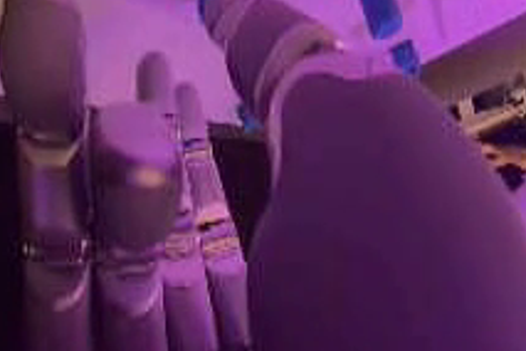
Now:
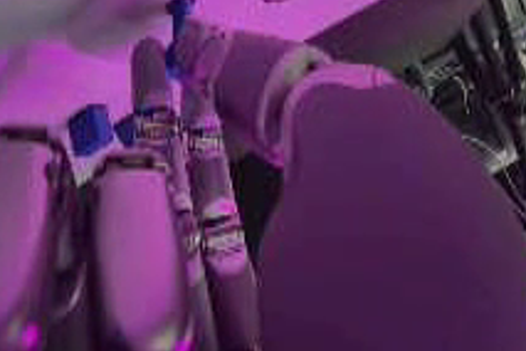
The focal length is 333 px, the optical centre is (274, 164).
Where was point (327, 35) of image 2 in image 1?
[516, 23]
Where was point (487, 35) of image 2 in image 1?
out of view
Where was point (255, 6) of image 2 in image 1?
out of view
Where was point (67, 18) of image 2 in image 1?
out of view
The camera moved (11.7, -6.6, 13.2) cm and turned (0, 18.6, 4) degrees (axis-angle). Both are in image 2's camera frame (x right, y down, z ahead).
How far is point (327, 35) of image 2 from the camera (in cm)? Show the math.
In image 1: (516, 23)
Lens distortion: too large to triangulate
Depth: about 26.2 cm
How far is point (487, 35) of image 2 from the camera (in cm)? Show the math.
In image 1: out of view, so can't triangulate
Depth: about 52.8 cm
